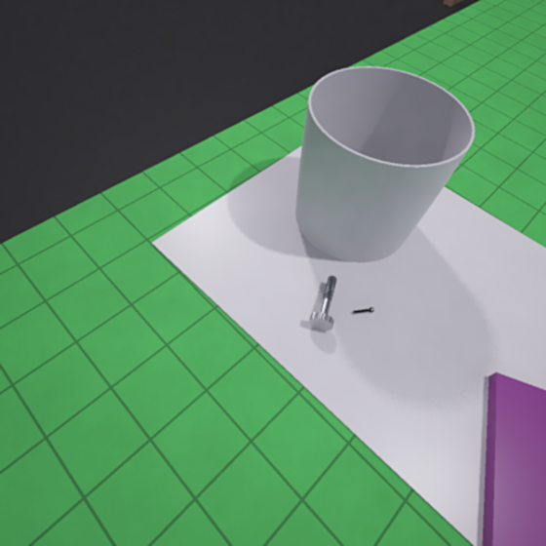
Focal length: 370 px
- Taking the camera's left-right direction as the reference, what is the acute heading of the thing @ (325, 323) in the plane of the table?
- 73 degrees
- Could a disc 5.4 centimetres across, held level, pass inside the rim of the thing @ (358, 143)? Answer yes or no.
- yes
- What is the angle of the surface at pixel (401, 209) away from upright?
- 2 degrees
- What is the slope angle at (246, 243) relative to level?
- 0 degrees
